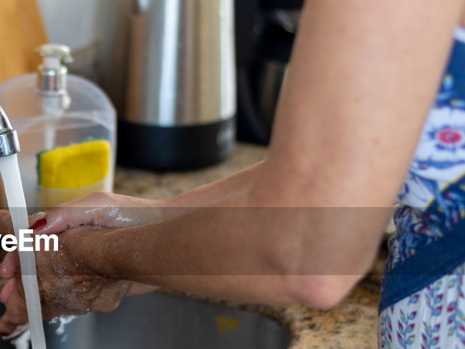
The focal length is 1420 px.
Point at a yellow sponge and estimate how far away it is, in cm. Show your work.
Pixel: (74, 164)
Edges: (37, 173), (109, 156)
Size in the image = sqrt((109 - 37)^2 + (173 - 156)^2) = 74 px
Actual size ≈ 6.8 cm
Depth = focal length * actual size / size in the image = 1420 * 6.8 / 74 = 130.5 cm
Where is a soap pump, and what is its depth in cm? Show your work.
Pixel: (59, 131)
Edges: (43, 45), (74, 197)
Size in the image = sqrt((74 - 43)^2 + (197 - 45)^2) = 155 px
Actual size ≈ 14.6 cm
Depth = focal length * actual size / size in the image = 1420 * 14.6 / 155 = 133.8 cm
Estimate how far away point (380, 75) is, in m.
0.857
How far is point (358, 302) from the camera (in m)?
1.290
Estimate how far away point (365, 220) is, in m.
0.899
